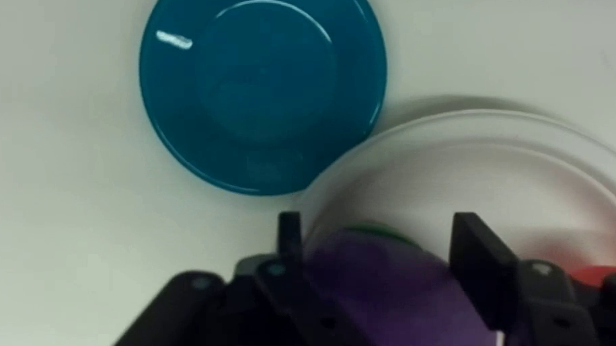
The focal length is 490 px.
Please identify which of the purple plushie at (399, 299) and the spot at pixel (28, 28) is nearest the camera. The purple plushie at (399, 299), by the look of it.
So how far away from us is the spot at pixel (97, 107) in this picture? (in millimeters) 210 mm, roughly.
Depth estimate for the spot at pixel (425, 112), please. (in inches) Roughly 8.3 in.
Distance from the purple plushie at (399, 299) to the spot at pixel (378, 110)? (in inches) Roughly 3.1 in in a straight line.
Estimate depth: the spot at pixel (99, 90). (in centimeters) 20.9 cm, roughly.
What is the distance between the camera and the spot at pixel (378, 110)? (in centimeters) 20.3 cm or so.
